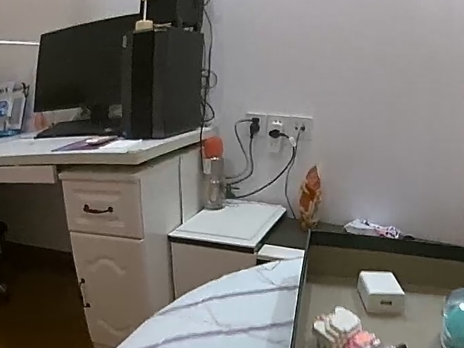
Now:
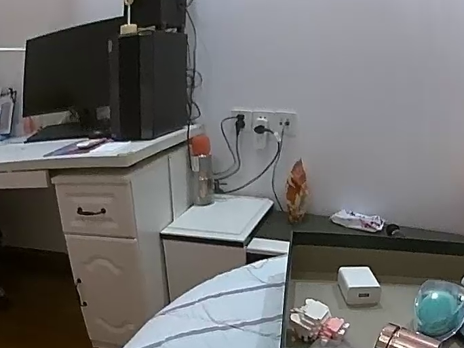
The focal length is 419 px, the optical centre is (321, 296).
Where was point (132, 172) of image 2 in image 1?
[142, 171]
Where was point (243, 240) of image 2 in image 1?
[254, 246]
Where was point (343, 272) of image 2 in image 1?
[364, 276]
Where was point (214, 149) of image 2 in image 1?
[227, 152]
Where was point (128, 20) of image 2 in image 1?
[144, 16]
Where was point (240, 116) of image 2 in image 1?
[255, 119]
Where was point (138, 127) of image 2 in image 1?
[149, 126]
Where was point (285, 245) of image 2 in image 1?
[298, 250]
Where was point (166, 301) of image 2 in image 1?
[169, 302]
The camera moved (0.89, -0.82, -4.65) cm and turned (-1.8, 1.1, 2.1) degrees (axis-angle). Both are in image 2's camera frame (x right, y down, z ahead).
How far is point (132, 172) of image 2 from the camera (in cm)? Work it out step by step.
Match in image 1: (142, 171)
Lens distortion: too large to triangulate
Estimated depth ~ 107.8 cm
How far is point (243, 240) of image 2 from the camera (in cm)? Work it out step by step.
Match in image 1: (254, 246)
Lens distortion: small
Without the rotation = (254, 246) rotated by (1.8, -1.1, -2.1) degrees = (243, 235)
Parallax in y = 235 - 240 = -5 px, too small to triangulate
Estimated depth ~ 129.5 cm
